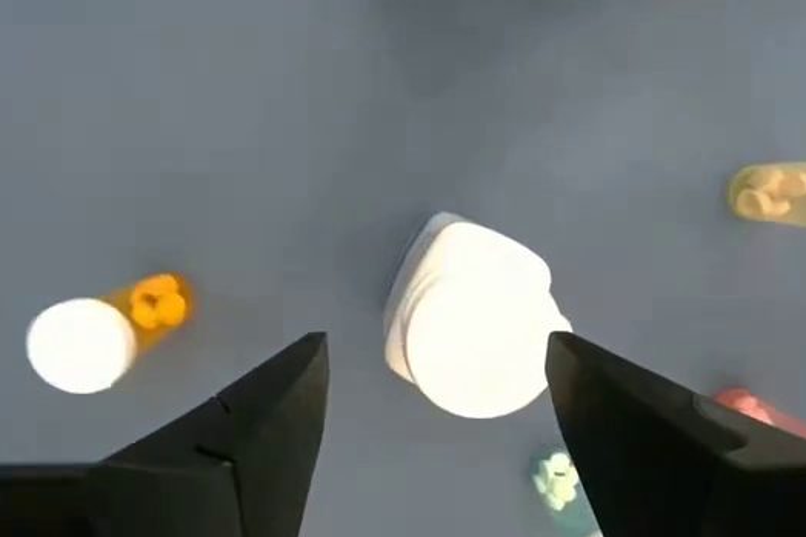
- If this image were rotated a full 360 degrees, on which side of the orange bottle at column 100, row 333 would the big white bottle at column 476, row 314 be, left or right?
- right
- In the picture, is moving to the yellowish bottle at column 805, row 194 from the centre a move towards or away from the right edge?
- towards
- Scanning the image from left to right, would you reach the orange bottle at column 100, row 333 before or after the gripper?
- before
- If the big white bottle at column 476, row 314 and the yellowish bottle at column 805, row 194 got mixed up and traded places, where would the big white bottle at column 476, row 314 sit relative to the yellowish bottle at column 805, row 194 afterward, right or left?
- right
